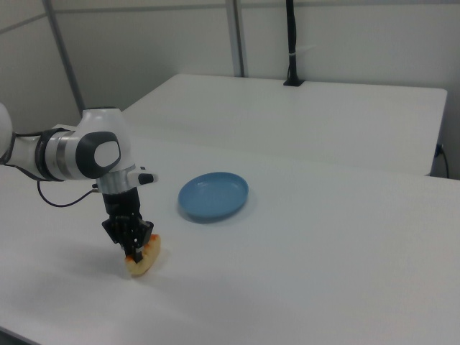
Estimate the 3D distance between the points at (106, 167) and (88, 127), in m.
0.083
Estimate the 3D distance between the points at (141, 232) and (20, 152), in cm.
29.8
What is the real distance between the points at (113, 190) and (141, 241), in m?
0.133
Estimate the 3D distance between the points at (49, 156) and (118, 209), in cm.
18.9
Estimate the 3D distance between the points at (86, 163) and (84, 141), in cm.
4.0
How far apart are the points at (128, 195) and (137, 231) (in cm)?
10.2
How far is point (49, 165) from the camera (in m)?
0.828
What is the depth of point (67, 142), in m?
0.813
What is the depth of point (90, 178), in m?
0.835
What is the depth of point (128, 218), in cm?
96.5
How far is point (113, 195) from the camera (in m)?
0.942
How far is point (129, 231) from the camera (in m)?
0.969
